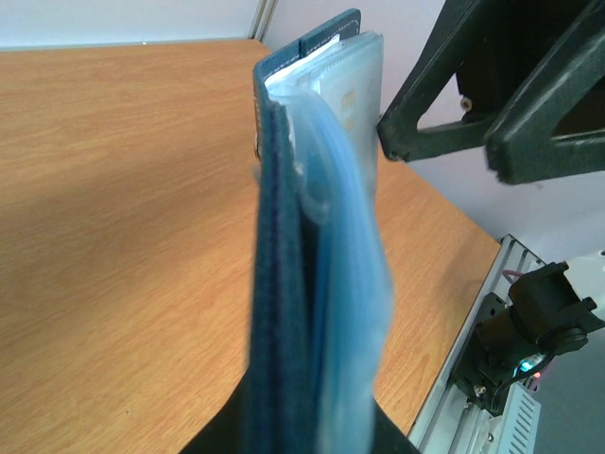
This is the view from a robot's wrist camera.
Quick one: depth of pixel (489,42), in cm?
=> 14.0 cm
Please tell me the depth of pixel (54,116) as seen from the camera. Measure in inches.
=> 18.3 in
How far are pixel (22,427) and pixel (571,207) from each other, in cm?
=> 80.7 cm
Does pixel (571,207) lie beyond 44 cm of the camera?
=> yes
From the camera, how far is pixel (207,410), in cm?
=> 32.1 cm
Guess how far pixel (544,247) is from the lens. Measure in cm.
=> 70.9 cm
